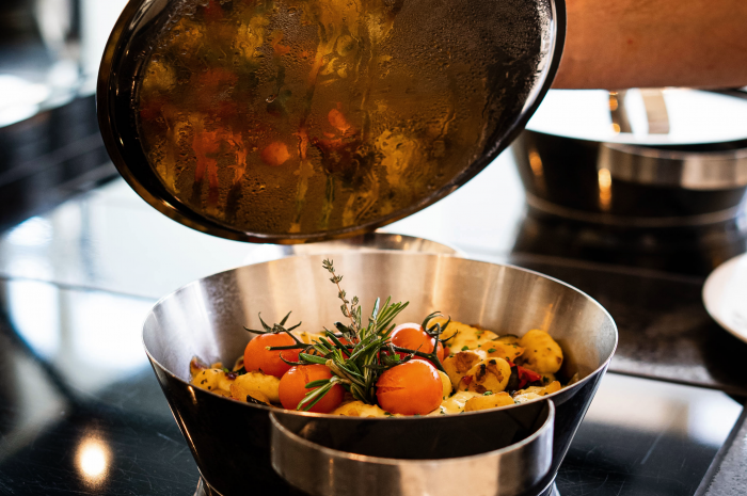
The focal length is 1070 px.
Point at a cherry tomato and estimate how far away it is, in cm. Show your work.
Pixel: (410, 388)
Endpoints: (376, 394), (442, 383)
Size in the image = sqrt((442 - 376)^2 + (394 - 383)^2) = 67 px
Physical size ≈ 3.2 cm
Depth = focal length * physical size / size in the image = 1070 * 3.2 / 67 = 51.1 cm
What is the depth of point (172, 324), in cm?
56.0
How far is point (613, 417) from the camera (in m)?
0.656
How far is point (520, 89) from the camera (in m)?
0.565
